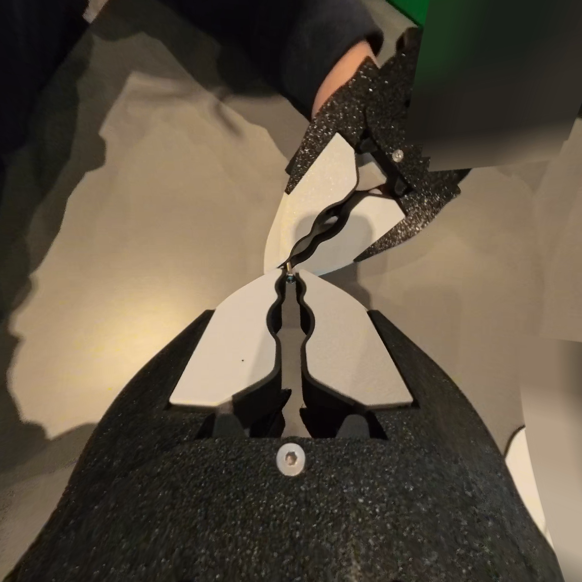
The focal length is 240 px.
the spot at pixel (91, 231) distance from viewpoint (cm) ... 18.9
range the spot at pixel (236, 268) to the spot at pixel (296, 129) (cm) ... 13.9
distance from camera to the spot at pixel (65, 419) (cm) ... 18.2
the spot at pixel (236, 268) camera range (cm) ... 20.9
the spot at pixel (193, 107) depth estimate (cm) ... 20.6
